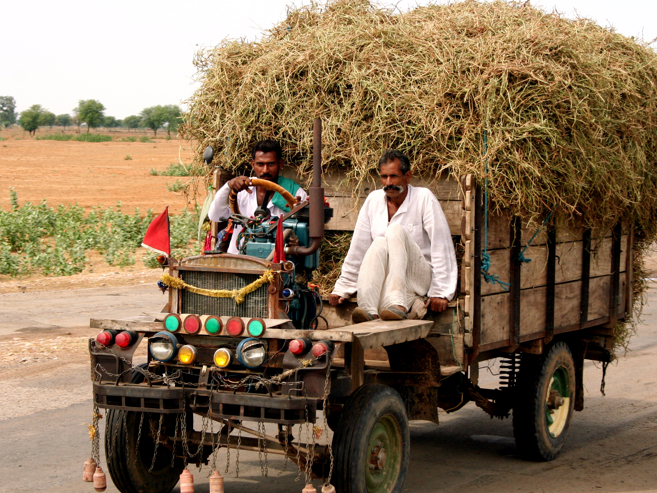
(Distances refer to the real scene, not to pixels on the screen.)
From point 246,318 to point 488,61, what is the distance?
243cm

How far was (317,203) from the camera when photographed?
5034mm

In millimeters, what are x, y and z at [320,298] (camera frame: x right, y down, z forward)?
(-51, 338, 5509)

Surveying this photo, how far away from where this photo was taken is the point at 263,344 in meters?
4.49

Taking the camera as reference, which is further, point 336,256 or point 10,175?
point 10,175

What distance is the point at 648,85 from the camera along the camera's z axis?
22.6 ft

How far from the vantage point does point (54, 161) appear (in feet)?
154

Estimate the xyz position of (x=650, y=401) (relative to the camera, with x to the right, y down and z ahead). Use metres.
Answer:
(3.06, 1.48, 8.20)

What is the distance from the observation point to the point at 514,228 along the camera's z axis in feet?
19.3

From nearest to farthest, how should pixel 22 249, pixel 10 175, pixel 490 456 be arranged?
1. pixel 490 456
2. pixel 22 249
3. pixel 10 175

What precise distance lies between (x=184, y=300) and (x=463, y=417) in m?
3.74

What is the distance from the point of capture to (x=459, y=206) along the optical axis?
5.89 meters

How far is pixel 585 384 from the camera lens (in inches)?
357

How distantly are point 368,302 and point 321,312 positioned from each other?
1.12 feet

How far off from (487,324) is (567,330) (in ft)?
3.99

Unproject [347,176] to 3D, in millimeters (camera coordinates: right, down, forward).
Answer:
(136, -513, 6259)

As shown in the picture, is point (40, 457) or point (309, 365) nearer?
point (309, 365)

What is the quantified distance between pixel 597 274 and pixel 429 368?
7.35 ft

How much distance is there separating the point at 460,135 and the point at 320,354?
212 centimetres

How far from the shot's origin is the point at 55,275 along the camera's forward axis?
1535 centimetres

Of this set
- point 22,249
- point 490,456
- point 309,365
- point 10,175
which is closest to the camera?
point 309,365

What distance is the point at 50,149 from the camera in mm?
56639

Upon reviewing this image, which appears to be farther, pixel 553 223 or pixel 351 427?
pixel 553 223
